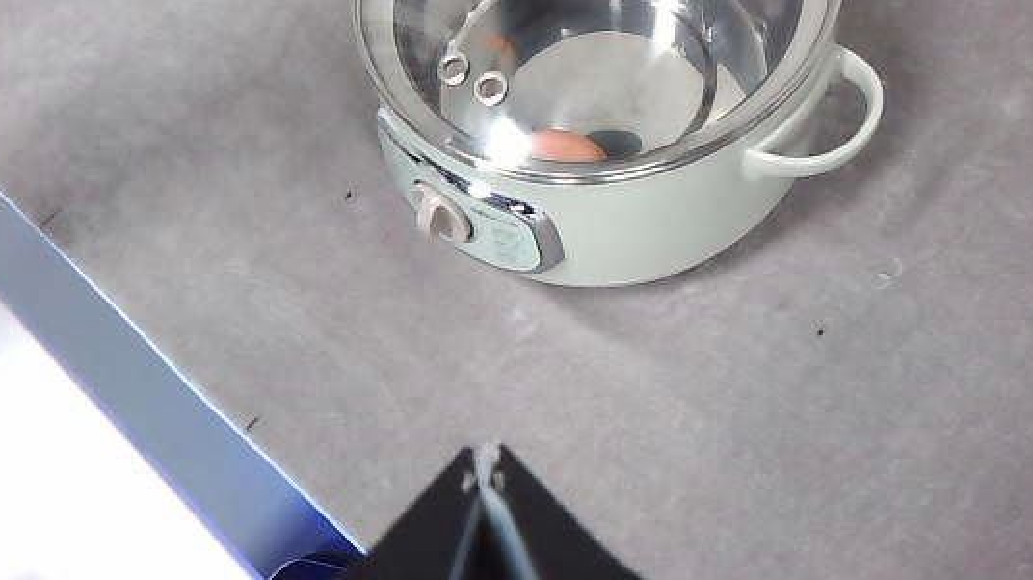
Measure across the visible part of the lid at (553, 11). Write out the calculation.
Physical span: about 23.5 cm
Edges: (357, 11), (837, 11)
Apparent span = 837 - 357 = 480 px
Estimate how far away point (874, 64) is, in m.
0.537
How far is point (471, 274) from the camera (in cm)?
53.1
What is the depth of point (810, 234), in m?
0.502
